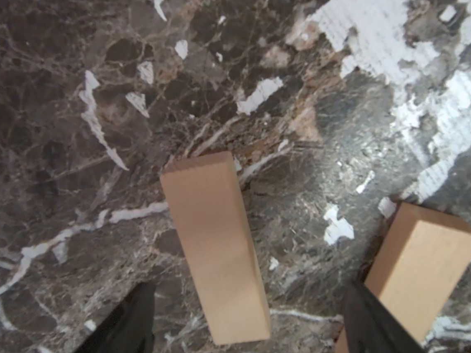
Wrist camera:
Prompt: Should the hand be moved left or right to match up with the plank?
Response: left

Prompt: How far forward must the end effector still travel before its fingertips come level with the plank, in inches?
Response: about 1 inch

